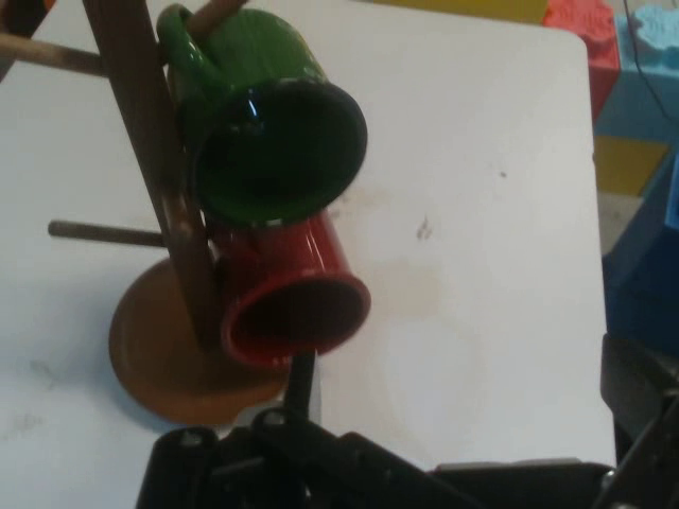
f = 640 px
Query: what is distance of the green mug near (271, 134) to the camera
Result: 357 mm
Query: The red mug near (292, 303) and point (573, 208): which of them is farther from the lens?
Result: point (573, 208)
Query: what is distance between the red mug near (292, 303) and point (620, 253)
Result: 769 mm
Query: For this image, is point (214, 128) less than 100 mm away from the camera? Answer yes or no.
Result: no
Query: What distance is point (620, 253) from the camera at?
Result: 1054 mm
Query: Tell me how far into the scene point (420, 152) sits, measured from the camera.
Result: 620 mm
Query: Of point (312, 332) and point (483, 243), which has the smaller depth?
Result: point (312, 332)
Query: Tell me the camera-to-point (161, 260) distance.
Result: 521 mm
